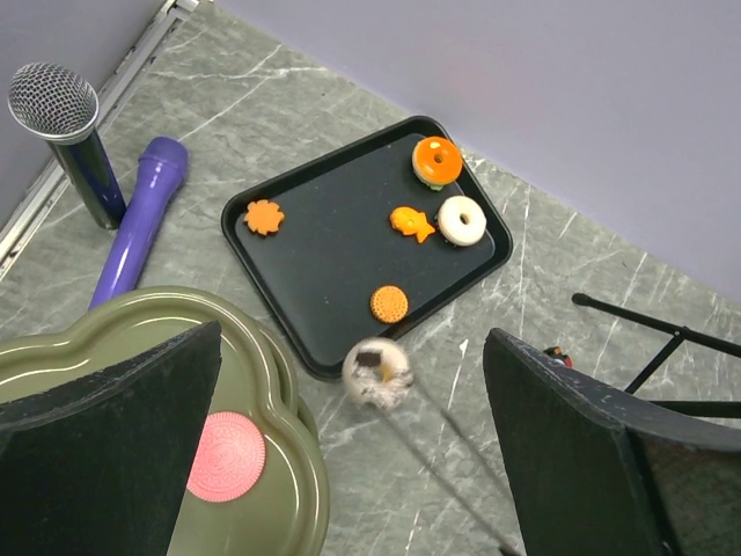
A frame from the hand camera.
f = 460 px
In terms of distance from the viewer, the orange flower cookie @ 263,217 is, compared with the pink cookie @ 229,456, farther.
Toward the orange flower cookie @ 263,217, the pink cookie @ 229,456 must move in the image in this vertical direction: up.
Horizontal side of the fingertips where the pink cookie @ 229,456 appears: left
